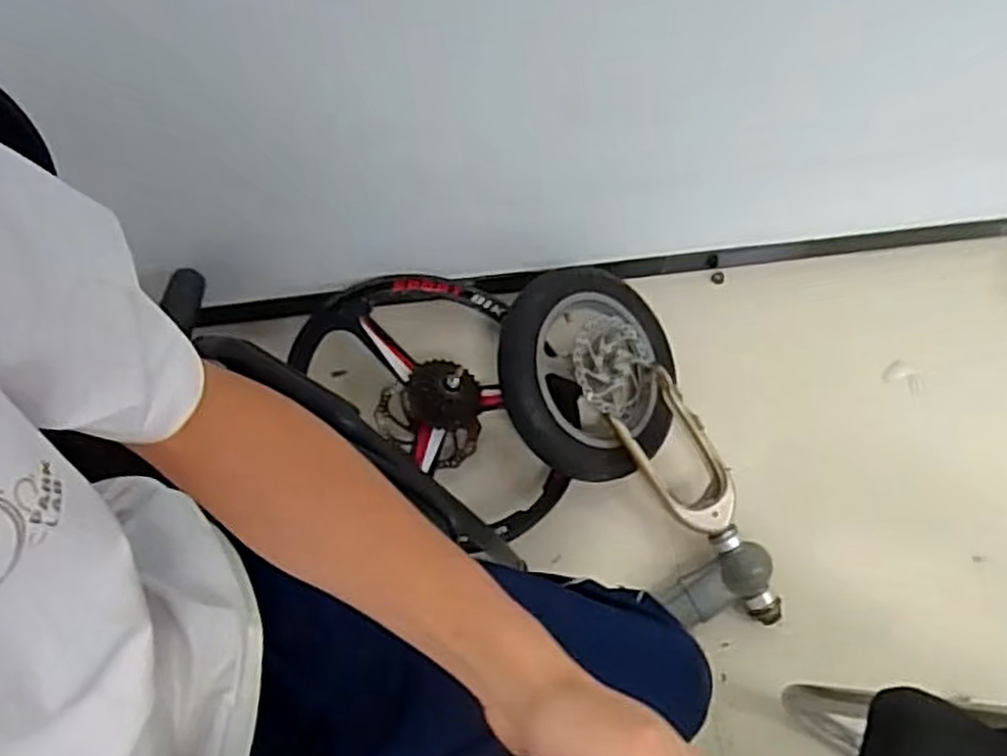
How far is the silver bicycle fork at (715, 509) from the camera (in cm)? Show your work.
Endpoints: (642, 362), (718, 613)
True span ≈ 34.9 cm
Span in pixels = sqrt((718 - 642)^2 + (613 - 362)^2) = 262 px
Focal length ≈ 770 px
Depth = focal length * true span / span in pixels = 770 * 34.9 / 262 = 102.6 cm
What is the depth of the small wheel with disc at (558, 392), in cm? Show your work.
Endpoints: (585, 267), (585, 482)
True span ≈ 29.8 cm
Span in pixels = 482 - 267 = 215 px
Depth = focal length * true span / span in pixels = 770 * 29.8 / 215 = 106.7 cm
